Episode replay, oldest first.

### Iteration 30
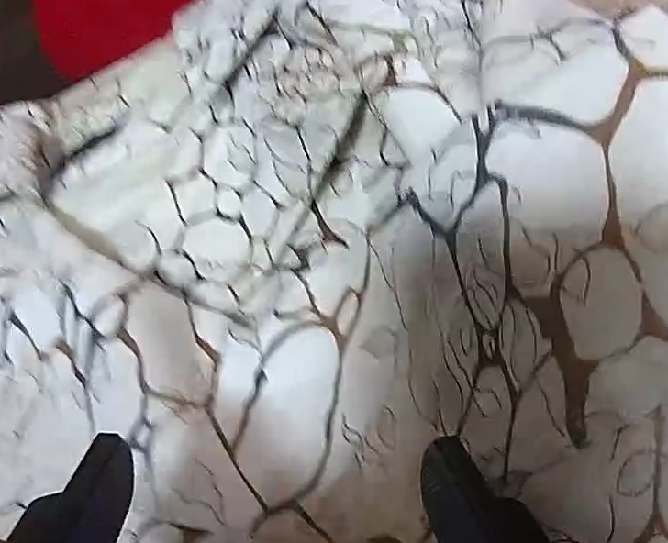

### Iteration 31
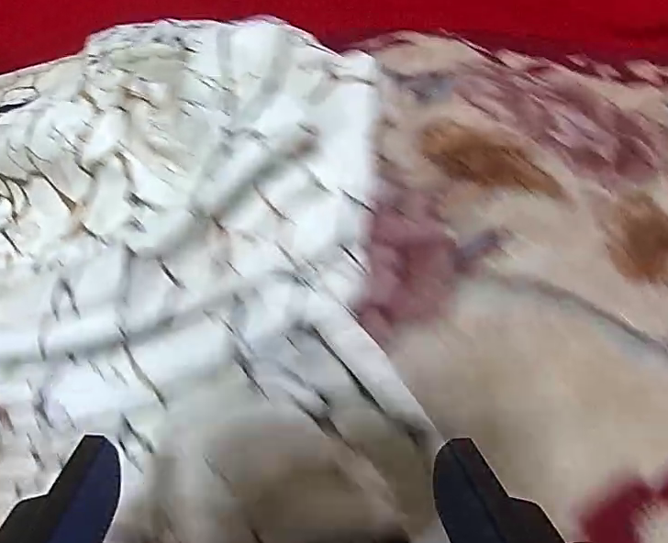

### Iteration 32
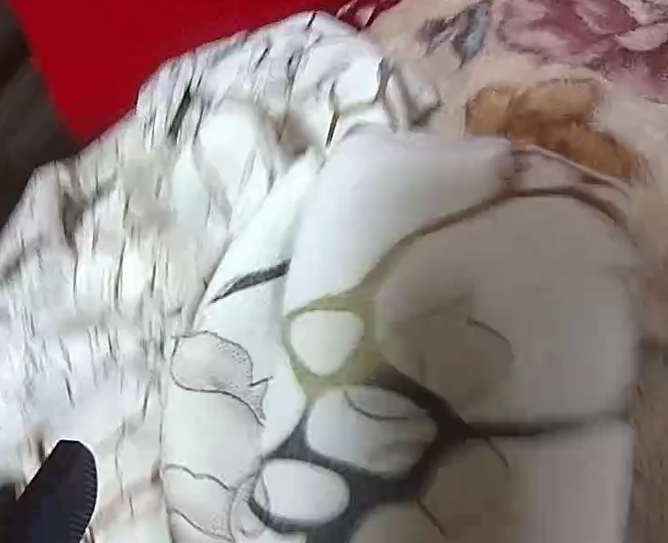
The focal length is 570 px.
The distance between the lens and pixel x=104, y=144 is 18 inches.
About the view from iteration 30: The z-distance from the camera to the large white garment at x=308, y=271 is 7 inches.
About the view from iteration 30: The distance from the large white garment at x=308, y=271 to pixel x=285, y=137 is 2 inches.
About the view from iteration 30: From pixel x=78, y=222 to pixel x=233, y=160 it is 3 inches.
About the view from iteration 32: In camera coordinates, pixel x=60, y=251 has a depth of 14 inches.
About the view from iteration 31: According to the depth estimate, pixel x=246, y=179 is 8 inches from the camera.
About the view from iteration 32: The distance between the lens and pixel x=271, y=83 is 10 inches.
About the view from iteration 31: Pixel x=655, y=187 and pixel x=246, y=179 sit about 7 inches from each other.
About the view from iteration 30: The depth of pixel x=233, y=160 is 8 inches.
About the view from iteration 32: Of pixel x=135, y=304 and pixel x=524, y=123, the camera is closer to pixel x=524, y=123.
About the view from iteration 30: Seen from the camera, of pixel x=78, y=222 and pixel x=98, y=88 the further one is pixel x=98, y=88.
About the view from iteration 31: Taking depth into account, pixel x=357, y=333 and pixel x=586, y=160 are 6 inches apart.
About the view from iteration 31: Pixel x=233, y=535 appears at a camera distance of 5 inches.
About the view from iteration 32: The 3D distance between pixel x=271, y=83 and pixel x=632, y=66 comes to 6 inches.
